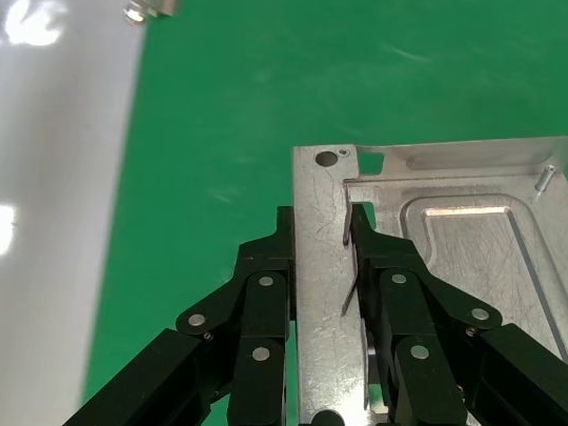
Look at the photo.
In camera coordinates, the surface at (515,55) has a depth of 23.3 centimetres.
Looking through the camera, the surface at (127,198) is about 26.6 centimetres away.
Measured in 3D, the distance from the surface at (90,215) to the surface at (313,71) is 28.7 centimetres.
Of the surface at (90,215) and the surface at (113,295), nearest the camera position is the surface at (113,295).
From the look of it, the surface at (303,115) is 25.6 centimetres from the camera.
In this image, the depth of the surface at (313,71) is roughly 26.5 centimetres.
